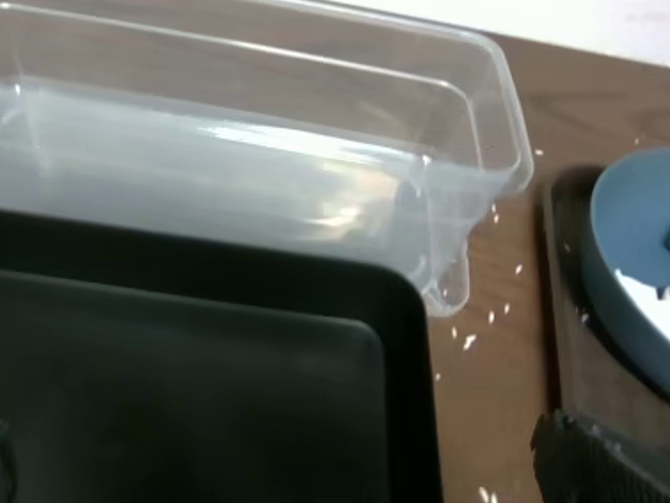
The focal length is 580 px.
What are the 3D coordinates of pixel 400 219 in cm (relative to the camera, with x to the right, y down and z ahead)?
(3.1, -1.6, 28.4)

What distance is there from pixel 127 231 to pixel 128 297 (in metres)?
0.041

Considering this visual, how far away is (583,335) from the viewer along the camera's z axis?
345 mm

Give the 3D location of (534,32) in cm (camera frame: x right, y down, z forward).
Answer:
(18.8, -20.9, 56.8)

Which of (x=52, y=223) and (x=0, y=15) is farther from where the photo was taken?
(x=0, y=15)

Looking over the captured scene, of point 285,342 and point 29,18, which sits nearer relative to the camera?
point 285,342

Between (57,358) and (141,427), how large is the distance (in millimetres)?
55

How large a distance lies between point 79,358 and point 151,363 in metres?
0.035

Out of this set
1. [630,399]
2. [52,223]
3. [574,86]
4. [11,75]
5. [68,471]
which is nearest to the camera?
[68,471]

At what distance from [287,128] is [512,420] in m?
0.233

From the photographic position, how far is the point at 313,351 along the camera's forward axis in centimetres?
30.1

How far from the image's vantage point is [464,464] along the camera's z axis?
0.924 feet

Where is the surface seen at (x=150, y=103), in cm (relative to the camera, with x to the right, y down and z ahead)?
(-12.9, -10.3, 38.9)

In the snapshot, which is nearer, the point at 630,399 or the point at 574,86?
the point at 630,399

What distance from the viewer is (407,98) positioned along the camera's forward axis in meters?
0.371

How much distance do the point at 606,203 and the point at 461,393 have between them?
163 millimetres

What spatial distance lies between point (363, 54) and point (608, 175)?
6.50 inches

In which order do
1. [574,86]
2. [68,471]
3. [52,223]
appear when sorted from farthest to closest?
[574,86] > [52,223] > [68,471]

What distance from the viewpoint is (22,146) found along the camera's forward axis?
0.843 ft

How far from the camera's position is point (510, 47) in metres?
0.556

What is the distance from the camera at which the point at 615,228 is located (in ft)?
1.272

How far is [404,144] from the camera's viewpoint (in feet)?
1.281

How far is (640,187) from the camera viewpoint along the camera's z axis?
1.299 feet
